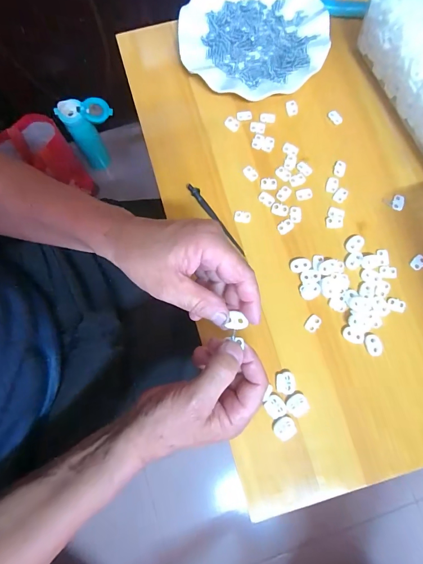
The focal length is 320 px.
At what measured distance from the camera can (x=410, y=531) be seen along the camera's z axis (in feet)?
2.328

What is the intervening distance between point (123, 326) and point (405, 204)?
0.378 metres

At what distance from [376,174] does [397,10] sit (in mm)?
167

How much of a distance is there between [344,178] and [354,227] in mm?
62

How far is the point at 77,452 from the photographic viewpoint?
287 millimetres

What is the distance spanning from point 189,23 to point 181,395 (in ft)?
1.435

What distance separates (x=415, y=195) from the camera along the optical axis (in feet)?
1.254

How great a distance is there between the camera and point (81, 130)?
76.5 cm

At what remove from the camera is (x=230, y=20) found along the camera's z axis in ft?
1.372

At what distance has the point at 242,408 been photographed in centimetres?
26.9

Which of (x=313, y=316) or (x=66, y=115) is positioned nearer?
(x=313, y=316)

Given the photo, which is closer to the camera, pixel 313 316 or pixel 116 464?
pixel 116 464

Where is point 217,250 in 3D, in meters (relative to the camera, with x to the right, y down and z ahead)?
(0.005, -0.024, 0.249)

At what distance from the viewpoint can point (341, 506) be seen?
0.804 m

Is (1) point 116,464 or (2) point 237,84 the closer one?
(1) point 116,464

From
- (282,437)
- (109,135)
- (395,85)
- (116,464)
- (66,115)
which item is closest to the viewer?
(116,464)

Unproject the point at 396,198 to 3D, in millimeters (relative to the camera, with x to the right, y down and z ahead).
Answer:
(218, -98, 378)

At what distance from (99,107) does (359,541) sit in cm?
113.8

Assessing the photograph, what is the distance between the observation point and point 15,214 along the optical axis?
284 mm

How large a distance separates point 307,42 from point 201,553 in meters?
1.022

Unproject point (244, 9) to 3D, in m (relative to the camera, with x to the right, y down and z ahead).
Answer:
(0.043, -0.355, 0.420)

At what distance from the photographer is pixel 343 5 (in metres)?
0.421

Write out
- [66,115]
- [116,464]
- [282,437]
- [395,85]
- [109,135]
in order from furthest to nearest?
[109,135] → [66,115] → [395,85] → [282,437] → [116,464]
